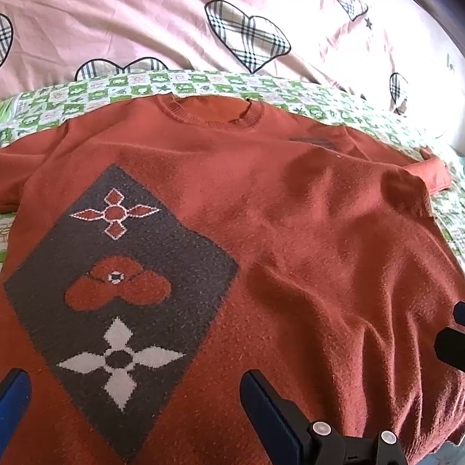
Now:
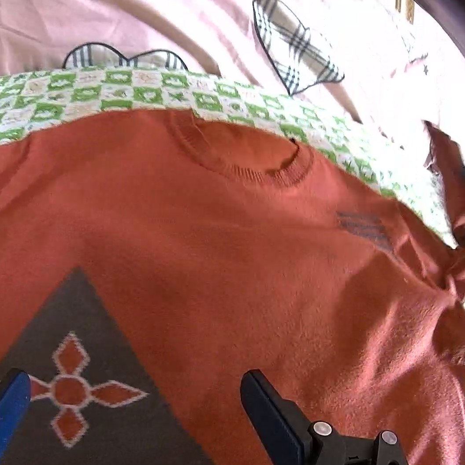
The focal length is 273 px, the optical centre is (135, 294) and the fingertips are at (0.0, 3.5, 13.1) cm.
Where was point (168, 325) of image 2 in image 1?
[170, 183]
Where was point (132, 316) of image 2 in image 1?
[148, 179]
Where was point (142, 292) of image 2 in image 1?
[153, 169]
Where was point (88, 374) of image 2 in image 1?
[124, 204]
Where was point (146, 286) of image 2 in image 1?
[155, 166]
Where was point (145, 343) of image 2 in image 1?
[157, 189]
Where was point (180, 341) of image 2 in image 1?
[179, 189]
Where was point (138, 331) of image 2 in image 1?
[152, 185]
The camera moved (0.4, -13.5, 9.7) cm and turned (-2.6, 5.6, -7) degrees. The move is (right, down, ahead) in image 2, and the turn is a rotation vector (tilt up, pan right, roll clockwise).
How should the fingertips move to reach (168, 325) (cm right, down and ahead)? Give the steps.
Match in image 1: (170, 183)
Lens distortion: too large to triangulate
Depth by eye ≈ 14.1 cm
Right of the camera = (x − centre x) × depth ÷ focal length = (168 − 135) × 14.1 ÷ 273 = 1.7 cm
Down from the camera = (y − centre y) × depth ÷ focal length = (325 − 294) × 14.1 ÷ 273 = 1.6 cm
Offset = (right, down, depth) − fingertips = (1.7, 1.6, 14.1) − (0.0, 3.5, 13.1) = (1.7, -1.9, 1.0) cm
Between the fingers? maybe
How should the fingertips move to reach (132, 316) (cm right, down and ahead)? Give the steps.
Match in image 1: (148, 179)
Lens distortion: too large to triangulate
Depth by eye ≈ 14.4 cm
Right of the camera = (x − centre x) × depth ÷ focal length = (132 − 135) × 14.4 ÷ 273 = -0.2 cm
Down from the camera = (y − centre y) × depth ÷ focal length = (316 − 294) × 14.4 ÷ 273 = 1.2 cm
Offset = (right, down, depth) − fingertips = (-0.2, 1.2, 14.4) − (0.0, 3.5, 13.1) = (-0.2, -2.3, 1.3) cm
Between the fingers? no
